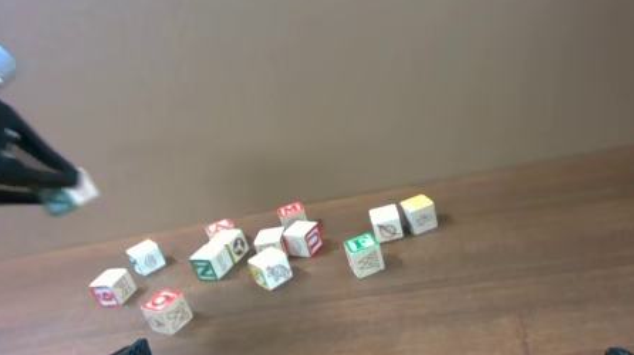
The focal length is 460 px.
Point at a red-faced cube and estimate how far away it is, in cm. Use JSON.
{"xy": [292, 213], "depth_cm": 56.1}
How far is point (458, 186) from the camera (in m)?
0.60
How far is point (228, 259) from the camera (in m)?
0.52
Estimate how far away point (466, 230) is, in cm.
49.5
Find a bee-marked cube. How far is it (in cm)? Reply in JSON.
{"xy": [167, 308], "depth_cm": 43.2}
